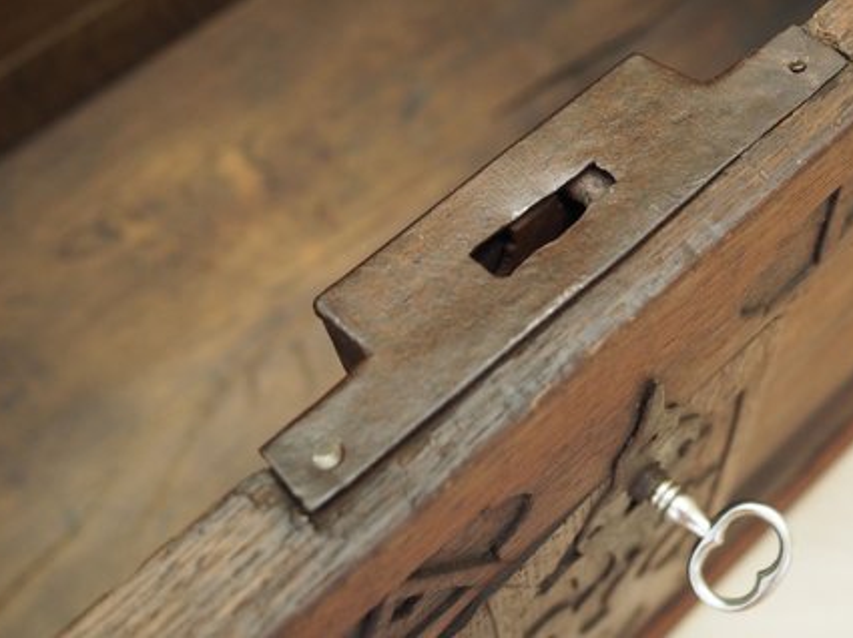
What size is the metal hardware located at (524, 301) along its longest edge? 5.3 in.
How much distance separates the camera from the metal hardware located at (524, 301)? 13.9 in.
